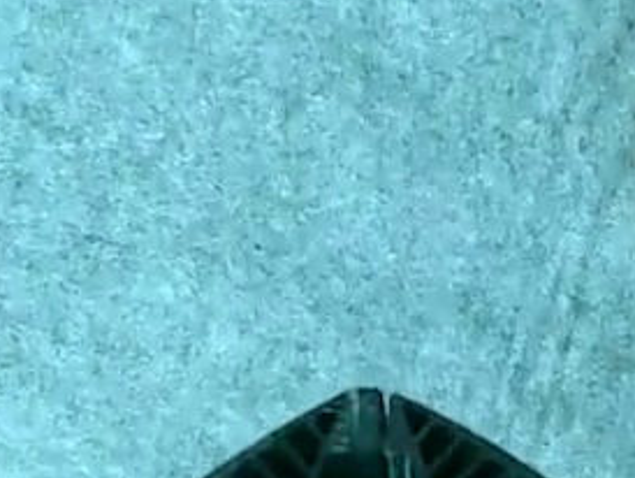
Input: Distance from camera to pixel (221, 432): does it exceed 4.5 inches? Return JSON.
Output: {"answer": true}
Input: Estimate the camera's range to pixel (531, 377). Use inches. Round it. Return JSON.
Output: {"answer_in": 9}
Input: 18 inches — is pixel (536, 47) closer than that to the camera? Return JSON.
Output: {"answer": true}
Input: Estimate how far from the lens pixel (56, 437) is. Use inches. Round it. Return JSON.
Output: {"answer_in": 10}
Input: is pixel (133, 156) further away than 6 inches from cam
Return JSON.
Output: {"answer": true}
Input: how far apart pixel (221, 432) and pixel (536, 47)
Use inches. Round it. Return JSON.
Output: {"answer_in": 4}
